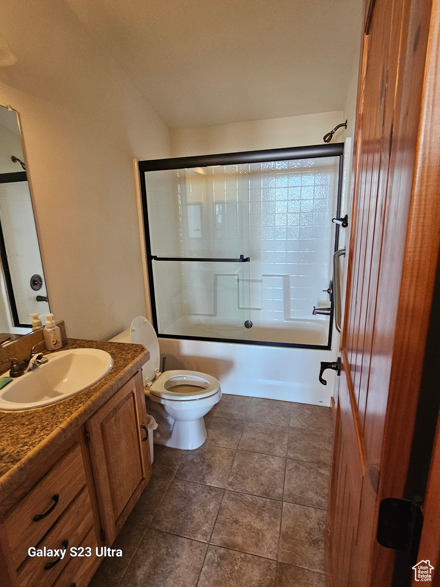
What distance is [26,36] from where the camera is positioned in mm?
1362

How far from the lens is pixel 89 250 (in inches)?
71.1

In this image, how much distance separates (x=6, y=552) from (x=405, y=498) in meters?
0.97

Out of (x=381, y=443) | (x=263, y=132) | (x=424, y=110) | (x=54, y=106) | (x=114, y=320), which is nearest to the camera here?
(x=424, y=110)

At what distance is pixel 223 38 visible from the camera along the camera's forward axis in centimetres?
176

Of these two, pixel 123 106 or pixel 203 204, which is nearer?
pixel 123 106

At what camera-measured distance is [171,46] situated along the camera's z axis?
6.00ft

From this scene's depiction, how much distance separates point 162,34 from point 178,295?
1.96 metres

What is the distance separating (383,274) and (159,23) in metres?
2.03

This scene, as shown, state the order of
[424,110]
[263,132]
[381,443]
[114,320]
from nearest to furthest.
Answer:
1. [424,110]
2. [381,443]
3. [114,320]
4. [263,132]

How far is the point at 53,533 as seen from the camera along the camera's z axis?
918mm

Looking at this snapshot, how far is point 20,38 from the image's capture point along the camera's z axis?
4.38ft

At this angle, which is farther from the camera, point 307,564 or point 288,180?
point 288,180

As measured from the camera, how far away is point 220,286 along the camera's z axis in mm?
2742

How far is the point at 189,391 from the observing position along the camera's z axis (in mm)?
2021

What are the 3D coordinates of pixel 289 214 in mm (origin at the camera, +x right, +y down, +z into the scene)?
(706, -803, 2910)

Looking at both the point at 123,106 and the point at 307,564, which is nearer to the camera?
the point at 307,564

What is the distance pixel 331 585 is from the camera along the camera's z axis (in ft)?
3.49

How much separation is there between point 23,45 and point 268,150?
4.84 ft

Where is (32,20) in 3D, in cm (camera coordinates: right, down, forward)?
(-91, -131, 138)

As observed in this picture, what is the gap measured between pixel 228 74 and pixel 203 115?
58cm

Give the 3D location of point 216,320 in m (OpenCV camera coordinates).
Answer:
(-0.03, 0.26, 2.76)

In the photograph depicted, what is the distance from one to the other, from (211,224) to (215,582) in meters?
2.48
